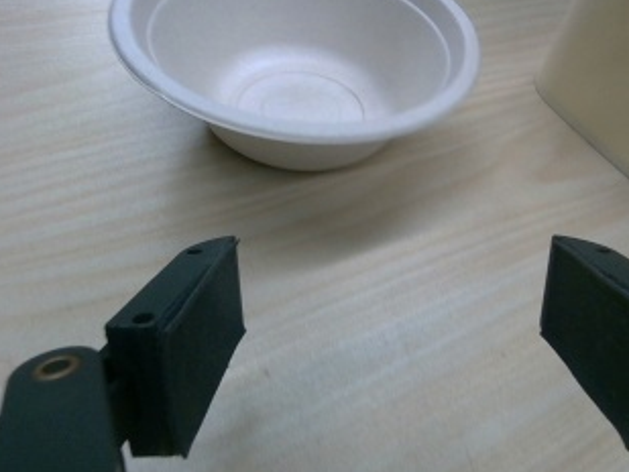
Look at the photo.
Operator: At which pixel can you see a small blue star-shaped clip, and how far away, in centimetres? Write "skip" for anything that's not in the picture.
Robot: skip
